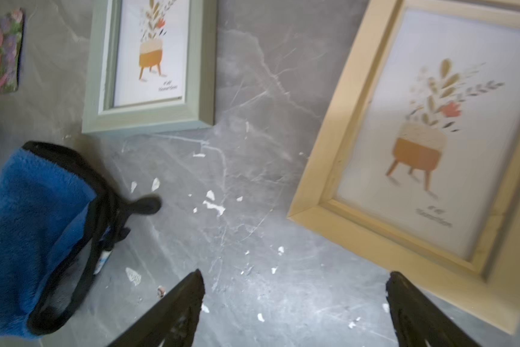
Operator: How far do I need to slide sideways to line up with the blue microfibre cloth located at (59,211), in inches? Return JSON. Count right as positive.
Robot: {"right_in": -9.2}
Operator: Measured only along the gripper's pointing direction, how far away from the fingertips is the blue microfibre cloth located at (59,211), in inches? Return JSON.
Robot: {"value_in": 4.1}
